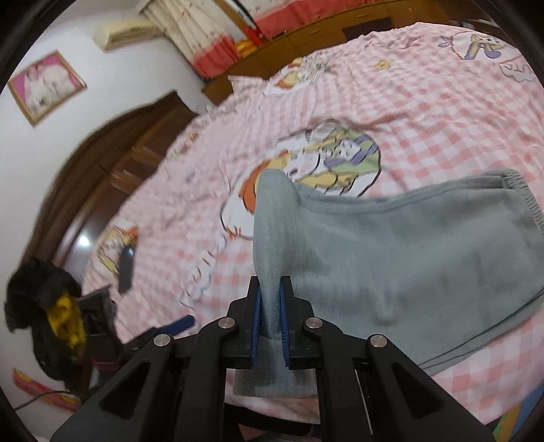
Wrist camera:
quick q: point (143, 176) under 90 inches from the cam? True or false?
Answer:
True
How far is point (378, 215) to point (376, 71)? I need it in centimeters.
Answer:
I'd say 46.4 centimeters.
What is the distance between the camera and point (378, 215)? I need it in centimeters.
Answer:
About 19.0 centimeters.
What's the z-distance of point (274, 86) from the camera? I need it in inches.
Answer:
27.2 inches, roughly.
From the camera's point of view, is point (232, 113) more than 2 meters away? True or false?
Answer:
False
